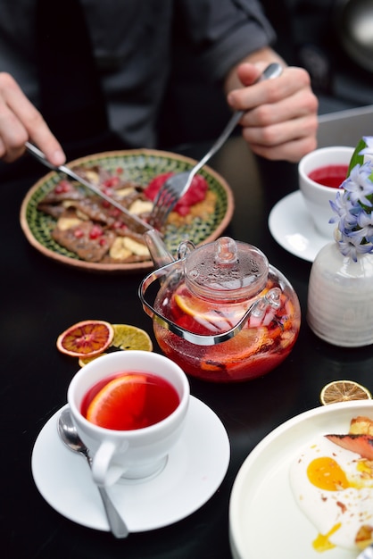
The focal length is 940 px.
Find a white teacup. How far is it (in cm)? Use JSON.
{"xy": [131, 442], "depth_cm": 71.6}
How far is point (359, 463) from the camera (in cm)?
75.5
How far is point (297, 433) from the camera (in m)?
0.765
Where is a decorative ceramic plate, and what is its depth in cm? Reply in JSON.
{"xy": [142, 176], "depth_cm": 118.9}
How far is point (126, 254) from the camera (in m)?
1.027
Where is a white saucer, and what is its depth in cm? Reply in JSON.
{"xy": [129, 496], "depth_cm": 74.7}
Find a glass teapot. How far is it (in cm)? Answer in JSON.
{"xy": [220, 309], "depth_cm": 82.4}
